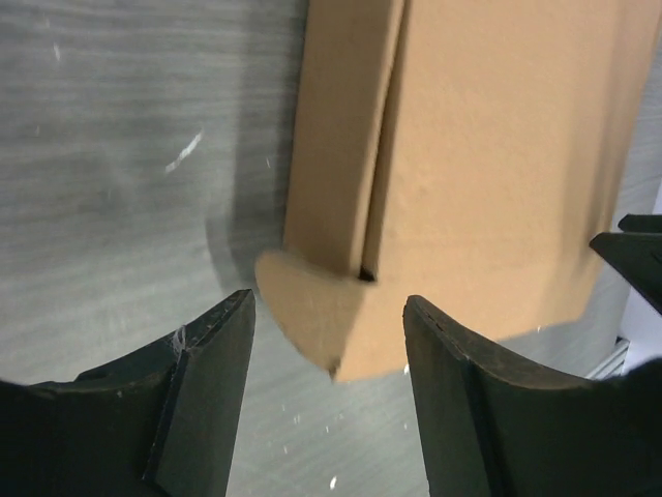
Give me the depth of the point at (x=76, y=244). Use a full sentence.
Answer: In this image, the depth of the point at (x=76, y=244) is roughly 16.5 cm.
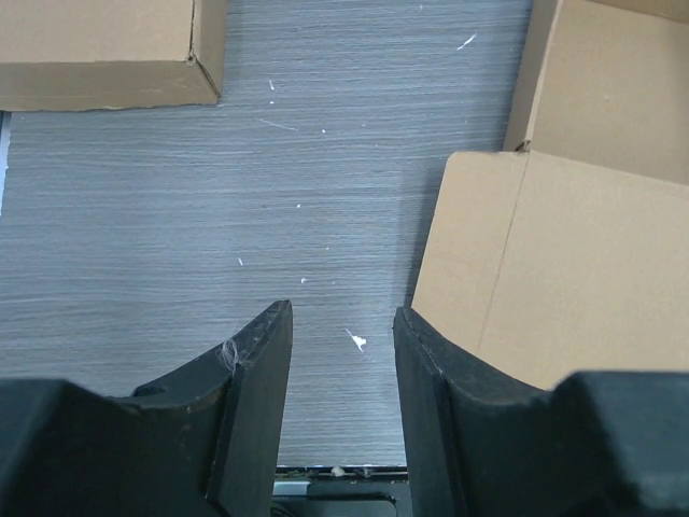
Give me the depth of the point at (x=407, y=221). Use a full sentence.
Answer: In this image, the depth of the point at (x=407, y=221) is roughly 36.5 cm.
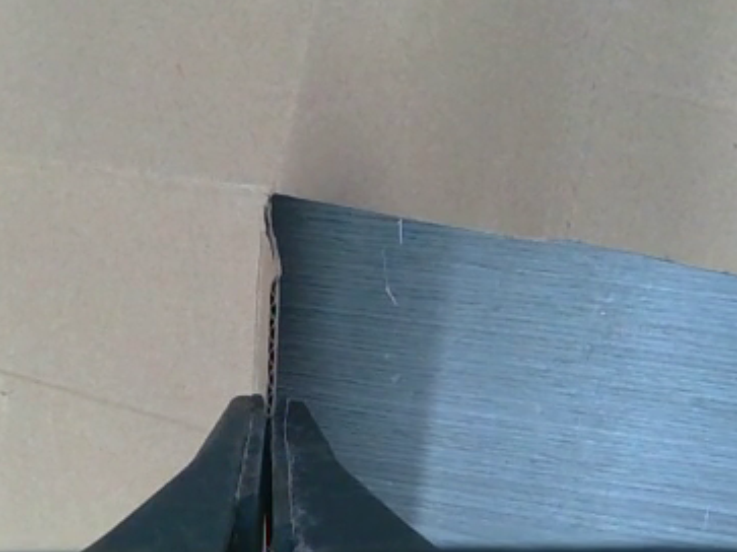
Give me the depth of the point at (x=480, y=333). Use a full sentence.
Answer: In this image, the depth of the point at (x=480, y=333) is roughly 28.6 cm.
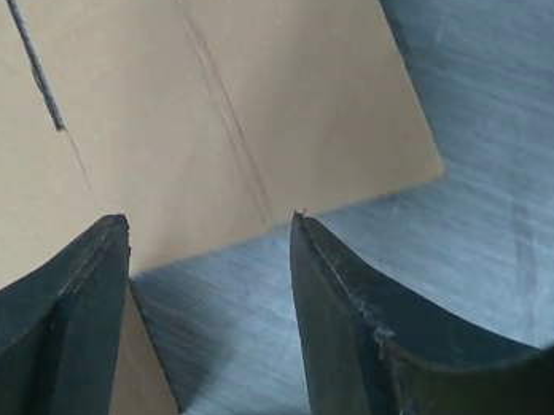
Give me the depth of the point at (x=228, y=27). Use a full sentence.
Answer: In this image, the depth of the point at (x=228, y=27) is roughly 20.3 cm.
